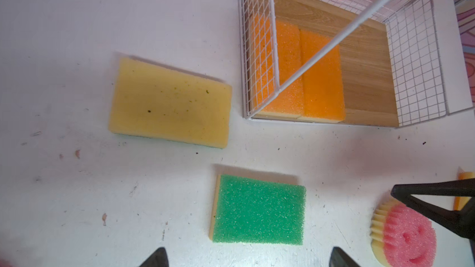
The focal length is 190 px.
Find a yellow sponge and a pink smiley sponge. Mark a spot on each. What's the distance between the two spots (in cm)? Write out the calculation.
Yellow sponge: pixel (170, 104), depth ≈ 19.8 cm
Pink smiley sponge: pixel (403, 243), depth ≈ 27.7 cm
Offset in the image plane ≈ 35.4 cm
Depth offset = 27.7 − 19.8 = 7.9 cm
Total distance = √(offset in the image plane² + depth offset²) = √(35.4² + 7.9²) = 36.3 cm
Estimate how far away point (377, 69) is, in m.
0.342
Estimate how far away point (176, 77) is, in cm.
20.4
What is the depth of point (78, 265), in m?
0.172
